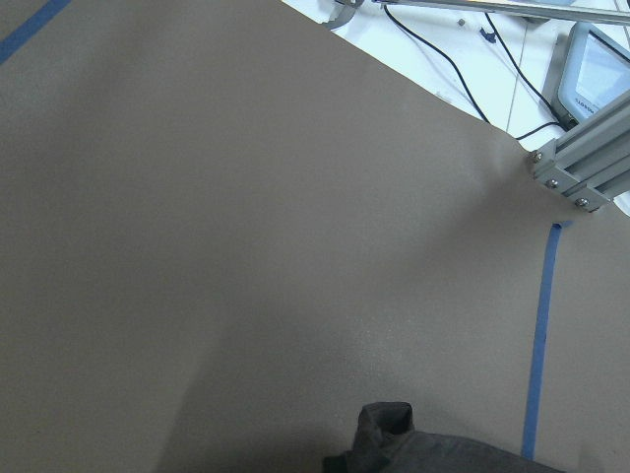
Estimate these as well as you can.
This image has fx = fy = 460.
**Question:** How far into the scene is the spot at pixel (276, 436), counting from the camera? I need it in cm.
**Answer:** 24.2 centimeters

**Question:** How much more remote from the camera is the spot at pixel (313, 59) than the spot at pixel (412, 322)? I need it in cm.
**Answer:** 5.7 centimeters

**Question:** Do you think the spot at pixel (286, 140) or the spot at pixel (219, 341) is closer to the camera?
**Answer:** the spot at pixel (219, 341)

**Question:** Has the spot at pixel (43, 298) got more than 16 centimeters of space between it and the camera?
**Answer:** yes

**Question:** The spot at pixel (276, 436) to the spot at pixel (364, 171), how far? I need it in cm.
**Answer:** 18.6 centimeters

